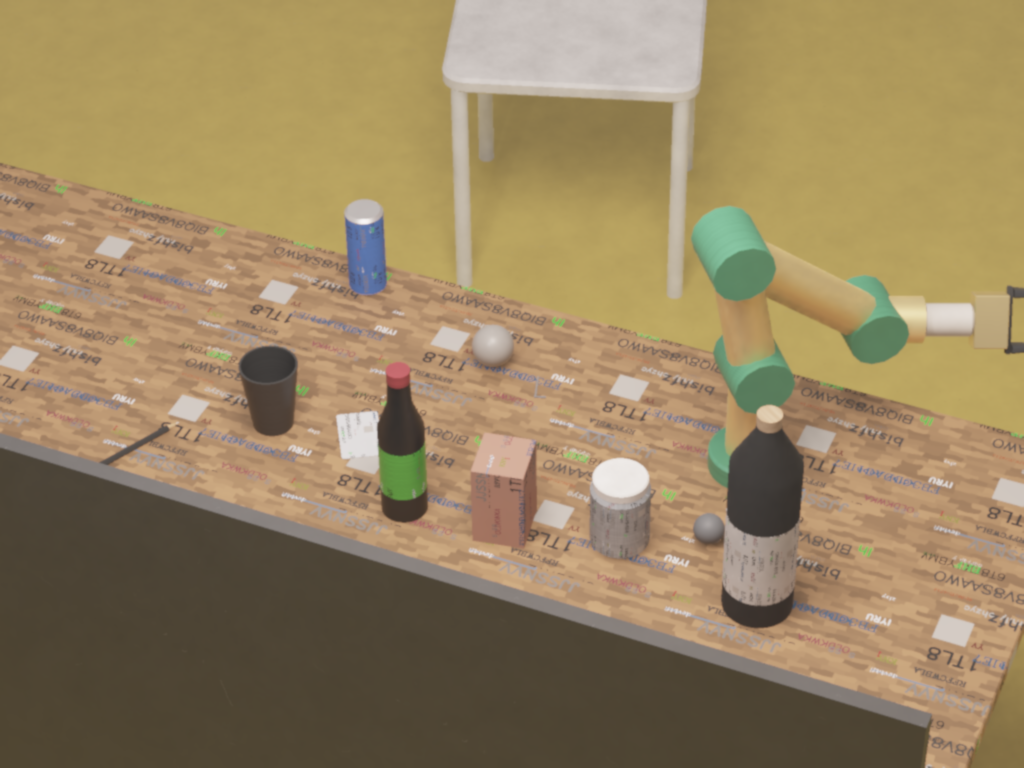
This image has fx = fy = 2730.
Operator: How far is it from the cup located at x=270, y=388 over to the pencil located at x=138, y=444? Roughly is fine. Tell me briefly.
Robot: Estimated: 0.2m.
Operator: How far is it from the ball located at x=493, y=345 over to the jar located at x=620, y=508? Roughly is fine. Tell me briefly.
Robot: Estimated: 0.4m.
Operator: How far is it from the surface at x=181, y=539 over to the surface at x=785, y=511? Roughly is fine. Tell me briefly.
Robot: Estimated: 0.7m.
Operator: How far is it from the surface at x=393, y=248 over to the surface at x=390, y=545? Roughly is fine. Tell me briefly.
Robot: Estimated: 1.7m.
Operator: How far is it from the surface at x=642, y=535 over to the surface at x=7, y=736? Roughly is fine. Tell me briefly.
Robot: Estimated: 0.8m.
